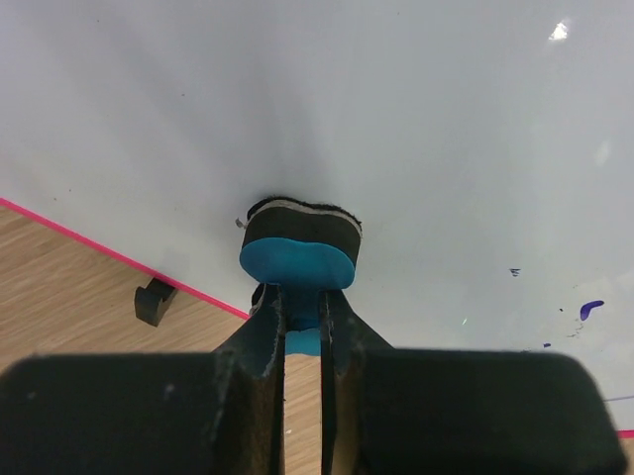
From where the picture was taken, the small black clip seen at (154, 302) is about 20.2 cm away.
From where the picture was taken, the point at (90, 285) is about 22.5 cm away.
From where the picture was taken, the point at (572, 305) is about 15.3 cm away.
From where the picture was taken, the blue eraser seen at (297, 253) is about 11.6 cm away.
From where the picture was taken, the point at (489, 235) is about 13.5 cm away.
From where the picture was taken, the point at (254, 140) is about 12.2 cm away.
